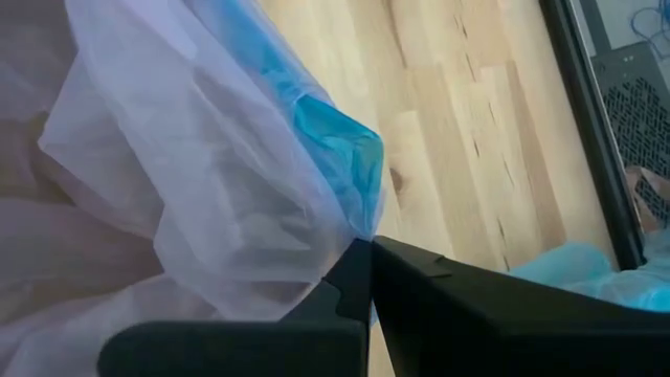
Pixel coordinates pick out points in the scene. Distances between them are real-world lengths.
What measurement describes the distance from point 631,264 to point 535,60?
253 millimetres

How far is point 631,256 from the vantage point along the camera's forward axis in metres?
0.369

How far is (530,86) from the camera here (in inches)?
15.23

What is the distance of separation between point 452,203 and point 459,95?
0.121 meters

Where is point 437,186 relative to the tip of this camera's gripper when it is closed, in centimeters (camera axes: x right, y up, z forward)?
(9.6, 2.2, 25.1)

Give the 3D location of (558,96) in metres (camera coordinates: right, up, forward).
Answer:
(0.258, 0.109, 0.390)

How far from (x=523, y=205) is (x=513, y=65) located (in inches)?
6.37

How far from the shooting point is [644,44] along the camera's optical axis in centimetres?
64.1

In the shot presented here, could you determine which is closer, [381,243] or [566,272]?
[381,243]

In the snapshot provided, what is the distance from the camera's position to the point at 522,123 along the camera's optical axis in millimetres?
381

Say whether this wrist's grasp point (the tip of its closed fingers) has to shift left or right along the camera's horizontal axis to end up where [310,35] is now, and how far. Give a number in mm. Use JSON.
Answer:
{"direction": "left", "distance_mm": 39}

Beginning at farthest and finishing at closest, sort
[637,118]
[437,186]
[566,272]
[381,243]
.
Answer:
[637,118] → [437,186] → [566,272] → [381,243]

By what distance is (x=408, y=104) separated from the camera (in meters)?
0.367

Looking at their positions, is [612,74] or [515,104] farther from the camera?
[612,74]

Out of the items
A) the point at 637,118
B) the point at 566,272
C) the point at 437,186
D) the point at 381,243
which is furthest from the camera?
the point at 637,118

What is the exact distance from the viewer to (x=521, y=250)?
0.364 metres

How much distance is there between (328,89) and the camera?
0.359 metres

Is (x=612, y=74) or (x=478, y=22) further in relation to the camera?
(x=612, y=74)

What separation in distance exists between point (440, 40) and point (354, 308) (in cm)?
38.7

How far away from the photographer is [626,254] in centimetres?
37.1

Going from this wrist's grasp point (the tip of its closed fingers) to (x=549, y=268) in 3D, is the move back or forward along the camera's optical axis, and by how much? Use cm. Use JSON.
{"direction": "forward", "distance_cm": 20.1}

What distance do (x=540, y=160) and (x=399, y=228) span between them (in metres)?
0.182

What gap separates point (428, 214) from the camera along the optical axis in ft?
1.169

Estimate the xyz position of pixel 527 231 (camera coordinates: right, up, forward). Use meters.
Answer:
(0.208, -0.045, 0.367)

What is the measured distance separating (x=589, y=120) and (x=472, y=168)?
0.142m

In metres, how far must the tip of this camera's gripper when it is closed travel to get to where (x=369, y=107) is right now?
0.275

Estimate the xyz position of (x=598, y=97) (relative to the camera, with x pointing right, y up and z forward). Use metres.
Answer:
(0.290, 0.102, 0.371)
